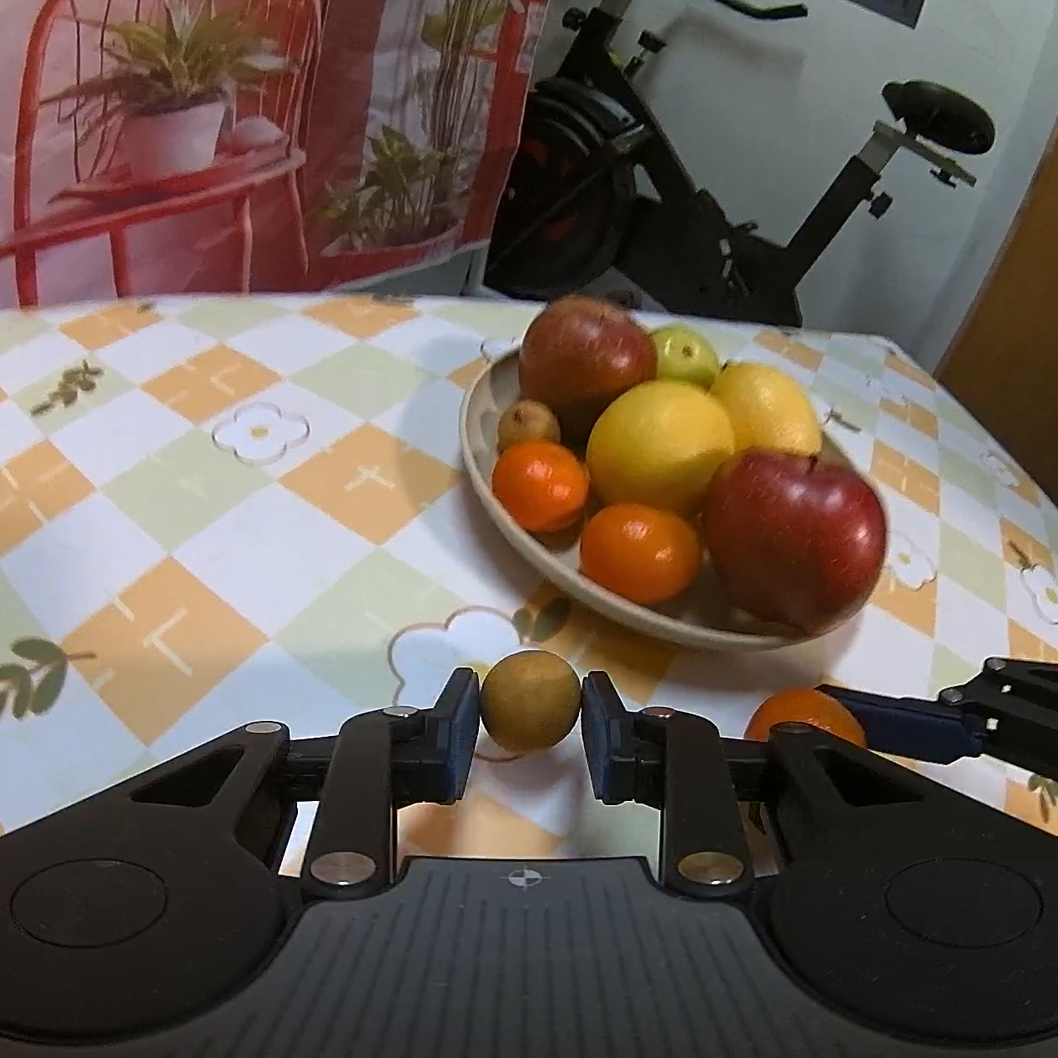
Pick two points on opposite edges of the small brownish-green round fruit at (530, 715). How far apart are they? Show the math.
Actual size ≈ 2.6 cm
Endpoints: (530, 650), (530, 752)
Apparent size = 752 - 650 = 102 px
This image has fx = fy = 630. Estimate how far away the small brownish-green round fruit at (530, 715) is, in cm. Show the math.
Depth = focal length · actual size / apparent size = 630 · 2.6 / 102 = 16.1 cm
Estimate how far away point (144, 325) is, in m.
0.30
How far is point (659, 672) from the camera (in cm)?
21.3
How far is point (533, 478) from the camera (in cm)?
22.6
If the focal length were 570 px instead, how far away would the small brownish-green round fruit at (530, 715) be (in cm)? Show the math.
Depth = focal length · actual size / apparent size = 570 · 2.6 / 102 = 14.5 cm
